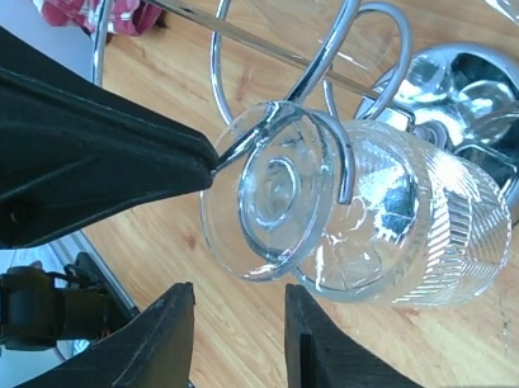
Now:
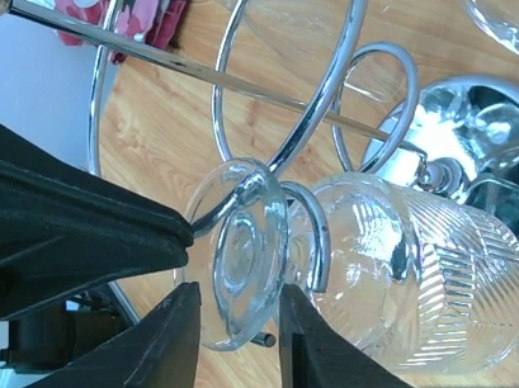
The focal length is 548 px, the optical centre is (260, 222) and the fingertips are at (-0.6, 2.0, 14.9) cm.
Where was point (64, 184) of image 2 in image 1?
[97, 104]
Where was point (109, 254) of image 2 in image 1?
[136, 176]
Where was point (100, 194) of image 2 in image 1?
[132, 115]
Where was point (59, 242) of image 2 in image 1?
[88, 164]
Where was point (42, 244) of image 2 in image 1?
[72, 165]
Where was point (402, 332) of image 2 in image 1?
[407, 269]
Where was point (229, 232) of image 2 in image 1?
[257, 167]
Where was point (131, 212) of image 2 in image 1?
[161, 132]
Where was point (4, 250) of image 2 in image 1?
[32, 173]
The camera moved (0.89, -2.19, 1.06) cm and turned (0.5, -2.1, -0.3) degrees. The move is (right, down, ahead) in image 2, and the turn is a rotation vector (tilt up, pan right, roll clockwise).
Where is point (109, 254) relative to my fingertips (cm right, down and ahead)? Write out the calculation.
Match in image 1: (136, 176)
Lens distortion: small
With the camera's turn undone = (136, 176) rotated by (-0.5, 2.1, 0.3) degrees = (157, 181)
Parallax in y = 181 - 254 = -73 px
Pixels from centre = 181 - 222 = -41 px
Depth = (focal length × move down - pixels from centre × move ahead) / parallax = (548 × (-2.19) - (-41) × 1.06) / (-73) = (-1200.12 - (-43.46)) / (-73) = -1156.66 / (-73) = 15.8 cm
Right of the camera = (x - centre x) × depth / focal length = (109 - 260) × 15.8 / 548 = -4.4 cm
Down from the camera = (y - centre y) × depth / focal length = (254 - 222) × 15.8 / 548 = 0.9 cm
From the fingertips = (right, down, depth) - fingertips = (-4.4, 0.9, 15.8) - (-0.6, 2.0, 14.9) = (-3.8, -1.1, 0.9) cm
If I closed now, would that point be between the fingertips? maybe
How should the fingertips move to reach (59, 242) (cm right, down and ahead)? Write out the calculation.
Match in image 1: (88, 164)
Lens distortion: small
With the camera's turn undone = (88, 164) rotated by (-0.5, 2.1, 0.3) degrees = (110, 169)
Parallax in y = 169 - 242 = -73 px
Pixels from centre = 169 - 222 = -53 px
Depth = (focal length × move down - pixels from centre × move ahead) / parallax = (548 × (-2.19) - (-53) × 1.06) / (-73) = (-1200.12 - (-56.18)) / (-73) = -1143.94 / (-73) = 15.7 cm
Right of the camera = (x - centre x) × depth / focal length = (59 - 260) × 15.7 / 548 = -5.8 cm
Down from the camera = (y - centre y) × depth / focal length = (242 - 222) × 15.7 / 548 = 0.6 cm
From the fingertips = (right, down, depth) - fingertips = (-5.8, 0.6, 15.7) - (-0.6, 2.0, 14.9) = (-5.2, -1.4, 0.8) cm
If I closed now, would that point be between the fingertips? no
